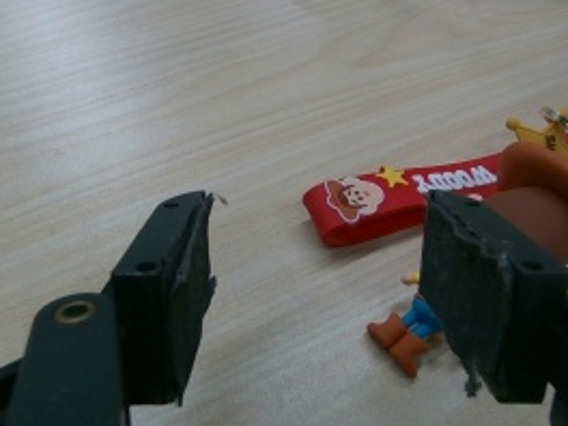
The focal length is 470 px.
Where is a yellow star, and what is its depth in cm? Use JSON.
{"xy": [388, 175], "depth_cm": 14.5}
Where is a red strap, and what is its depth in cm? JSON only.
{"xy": [366, 207], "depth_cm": 13.4}
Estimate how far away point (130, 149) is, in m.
0.171
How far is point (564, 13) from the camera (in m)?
0.242
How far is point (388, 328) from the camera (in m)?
0.117
